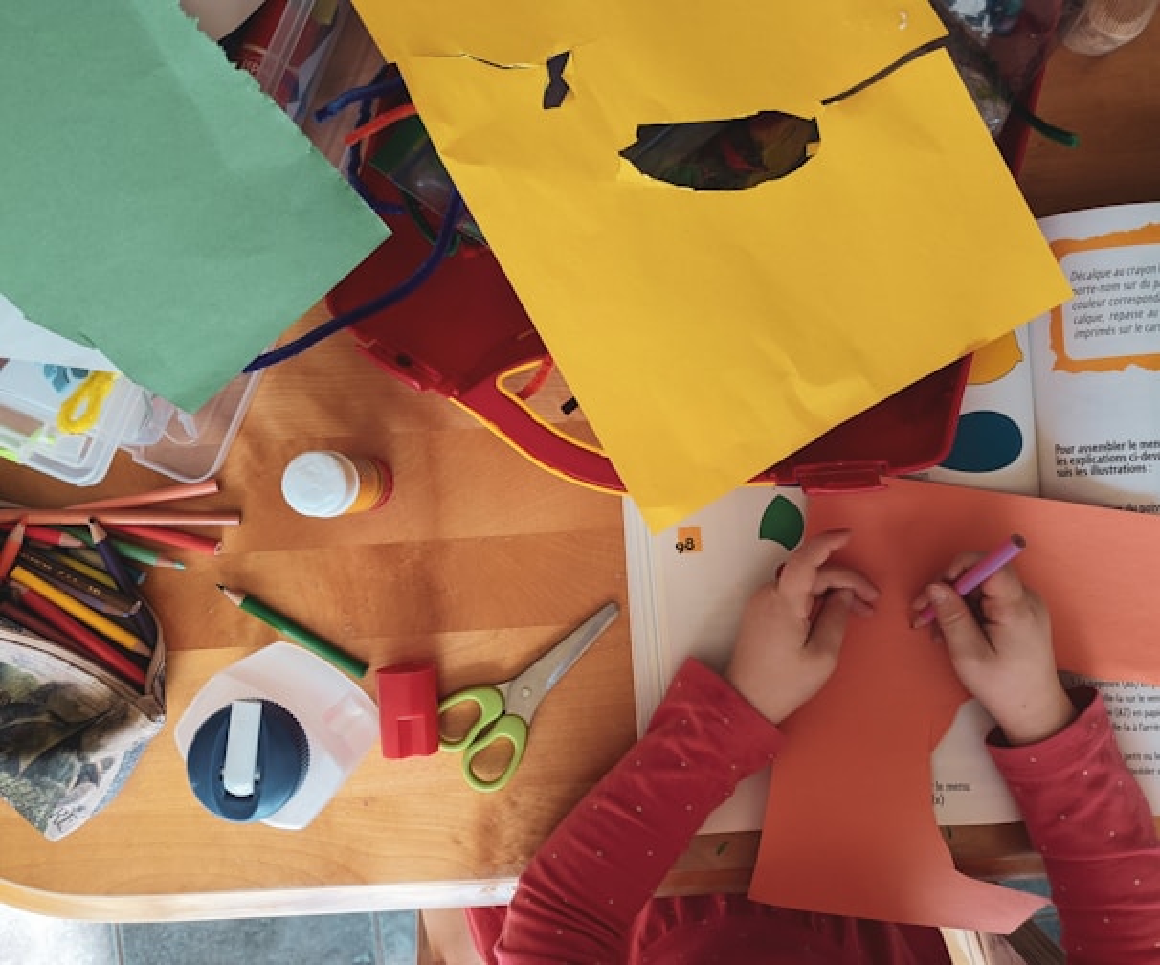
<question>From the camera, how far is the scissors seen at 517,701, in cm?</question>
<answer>79.2</answer>
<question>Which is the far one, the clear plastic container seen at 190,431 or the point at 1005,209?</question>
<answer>clear plastic container seen at 190,431</answer>
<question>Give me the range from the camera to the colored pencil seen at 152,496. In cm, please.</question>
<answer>80.3</answer>
